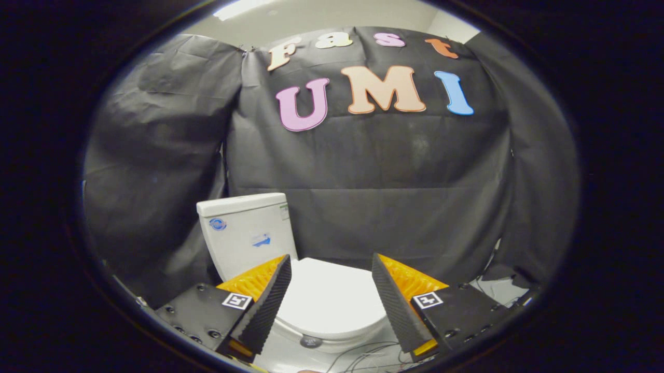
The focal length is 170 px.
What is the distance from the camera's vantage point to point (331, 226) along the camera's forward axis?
2.440 feet

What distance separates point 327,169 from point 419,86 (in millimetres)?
610

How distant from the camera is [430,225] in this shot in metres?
0.64

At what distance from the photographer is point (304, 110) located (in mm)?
702

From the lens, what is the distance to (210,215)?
1.169ft

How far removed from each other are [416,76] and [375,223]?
0.80 metres

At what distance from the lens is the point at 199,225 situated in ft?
1.99

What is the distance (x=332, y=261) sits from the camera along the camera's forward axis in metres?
0.76

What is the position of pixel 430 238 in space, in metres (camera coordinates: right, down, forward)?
(0.416, 0.229, 0.647)

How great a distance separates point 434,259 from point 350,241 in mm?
424

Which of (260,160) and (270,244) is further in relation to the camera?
(260,160)

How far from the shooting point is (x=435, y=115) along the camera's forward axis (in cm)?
55.0

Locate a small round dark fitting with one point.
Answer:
[311, 341]

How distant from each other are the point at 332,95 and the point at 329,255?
2.788 ft

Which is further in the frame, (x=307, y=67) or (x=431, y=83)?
(x=307, y=67)

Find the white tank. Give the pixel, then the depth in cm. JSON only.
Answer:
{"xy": [247, 233], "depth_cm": 44.9}

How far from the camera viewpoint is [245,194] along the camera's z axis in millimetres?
825

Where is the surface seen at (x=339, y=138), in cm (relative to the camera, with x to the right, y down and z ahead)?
(1.1, -26.7, 68.7)

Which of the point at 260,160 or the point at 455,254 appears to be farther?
the point at 260,160
